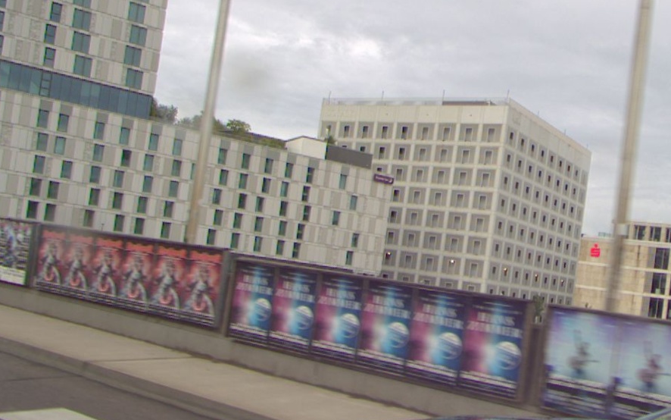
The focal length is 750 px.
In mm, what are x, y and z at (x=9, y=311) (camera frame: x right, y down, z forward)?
(-4502, 1423, 11507)

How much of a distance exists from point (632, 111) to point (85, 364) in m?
5.86

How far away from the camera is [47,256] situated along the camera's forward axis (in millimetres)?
11358

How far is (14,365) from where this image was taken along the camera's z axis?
8332mm

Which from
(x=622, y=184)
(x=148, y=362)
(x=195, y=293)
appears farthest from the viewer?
(x=195, y=293)

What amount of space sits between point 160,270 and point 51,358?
1.77 metres

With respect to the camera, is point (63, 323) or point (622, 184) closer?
point (622, 184)

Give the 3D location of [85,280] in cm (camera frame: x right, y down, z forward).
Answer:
(-322, 93, 1063)

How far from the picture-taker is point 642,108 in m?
6.65

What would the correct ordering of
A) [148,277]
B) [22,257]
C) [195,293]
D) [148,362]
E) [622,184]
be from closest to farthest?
[622,184] < [148,362] < [195,293] < [148,277] < [22,257]

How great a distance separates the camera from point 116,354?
884 centimetres

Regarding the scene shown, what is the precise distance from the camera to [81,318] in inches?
421

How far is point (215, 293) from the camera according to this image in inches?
356

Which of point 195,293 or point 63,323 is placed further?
point 63,323

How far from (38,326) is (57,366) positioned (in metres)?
2.30

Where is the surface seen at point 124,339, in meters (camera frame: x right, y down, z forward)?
(-2.58, 1.58, 9.94)

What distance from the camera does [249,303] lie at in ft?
28.6

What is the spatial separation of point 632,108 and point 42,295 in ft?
28.2

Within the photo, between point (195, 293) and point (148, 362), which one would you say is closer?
point (148, 362)

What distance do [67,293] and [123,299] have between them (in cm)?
120

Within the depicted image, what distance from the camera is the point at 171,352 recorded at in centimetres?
944

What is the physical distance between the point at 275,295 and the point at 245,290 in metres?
0.46

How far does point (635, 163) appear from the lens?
649 cm
